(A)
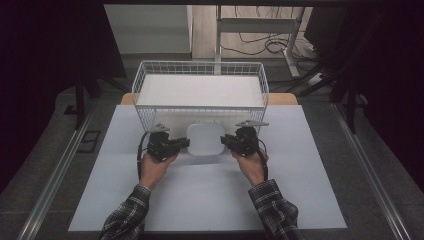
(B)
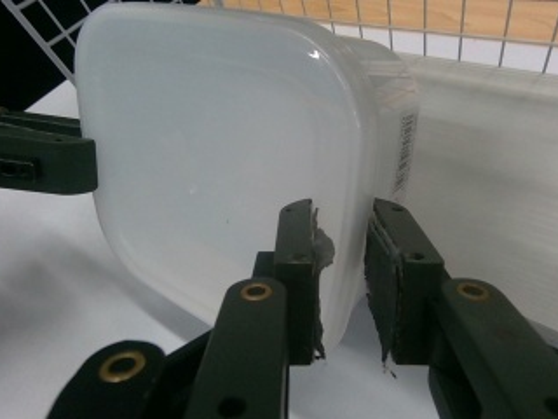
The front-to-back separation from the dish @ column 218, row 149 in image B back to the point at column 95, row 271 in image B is 124 mm.
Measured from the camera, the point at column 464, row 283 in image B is 70 mm away.
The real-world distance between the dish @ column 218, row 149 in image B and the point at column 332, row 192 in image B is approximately 50 mm.
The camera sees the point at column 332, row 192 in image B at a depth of 97 mm.
